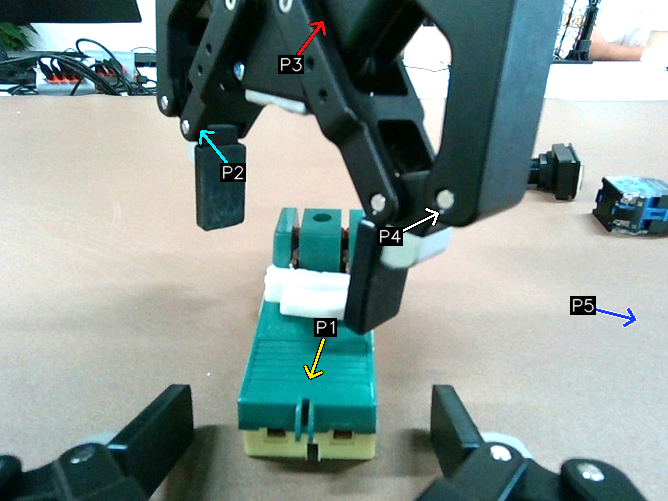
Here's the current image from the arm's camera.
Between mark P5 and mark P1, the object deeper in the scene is mark P5.
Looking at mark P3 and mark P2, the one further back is mark P2.
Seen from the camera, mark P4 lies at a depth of 100 mm.
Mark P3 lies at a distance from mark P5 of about 202 mm.
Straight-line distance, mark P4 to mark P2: 107 mm.
